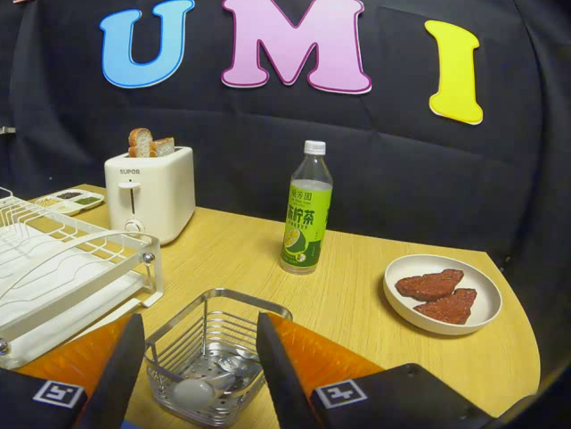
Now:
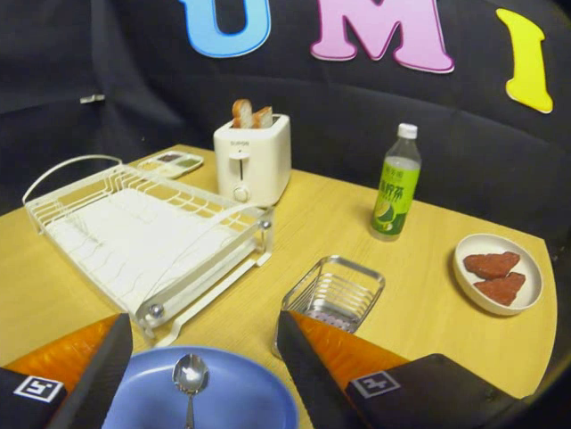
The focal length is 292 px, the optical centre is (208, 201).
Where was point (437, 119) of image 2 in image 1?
[353, 143]
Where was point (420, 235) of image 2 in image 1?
[340, 265]
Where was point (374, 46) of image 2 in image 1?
[287, 70]
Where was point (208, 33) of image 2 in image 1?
[121, 62]
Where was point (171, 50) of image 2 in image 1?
[85, 81]
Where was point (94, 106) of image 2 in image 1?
[5, 140]
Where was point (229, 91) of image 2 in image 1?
[135, 124]
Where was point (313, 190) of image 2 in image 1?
[217, 227]
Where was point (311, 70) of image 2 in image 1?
[221, 100]
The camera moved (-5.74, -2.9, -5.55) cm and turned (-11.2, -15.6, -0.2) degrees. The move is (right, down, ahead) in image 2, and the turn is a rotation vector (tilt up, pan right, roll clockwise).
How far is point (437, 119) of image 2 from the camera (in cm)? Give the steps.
In image 1: (353, 143)
Lens distortion: too large to triangulate
Estimated depth ≈ 48.1 cm
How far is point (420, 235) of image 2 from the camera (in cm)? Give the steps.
In image 1: (340, 265)
Lens distortion: too large to triangulate
Estimated depth ≈ 41.3 cm
